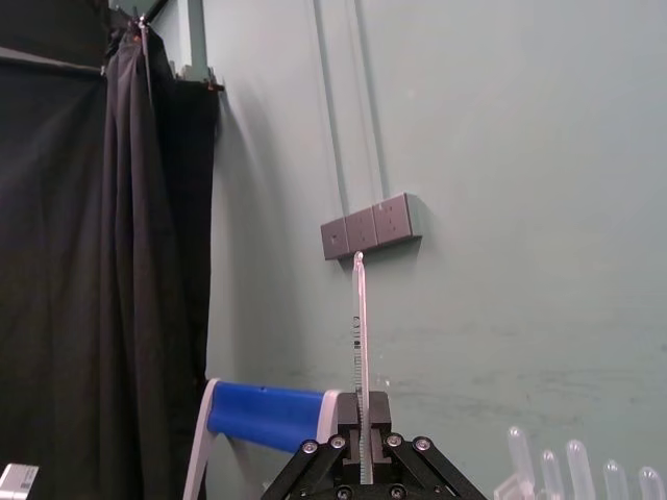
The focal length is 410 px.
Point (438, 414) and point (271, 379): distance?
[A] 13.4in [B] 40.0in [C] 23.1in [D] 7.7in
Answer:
C
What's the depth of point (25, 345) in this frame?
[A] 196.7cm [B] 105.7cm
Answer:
B
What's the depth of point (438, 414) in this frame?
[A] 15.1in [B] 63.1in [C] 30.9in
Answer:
C
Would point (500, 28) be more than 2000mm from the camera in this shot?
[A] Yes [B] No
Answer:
B
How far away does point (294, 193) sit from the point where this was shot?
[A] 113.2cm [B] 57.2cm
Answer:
A
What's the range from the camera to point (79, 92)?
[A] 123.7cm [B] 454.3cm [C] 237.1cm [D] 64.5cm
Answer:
A
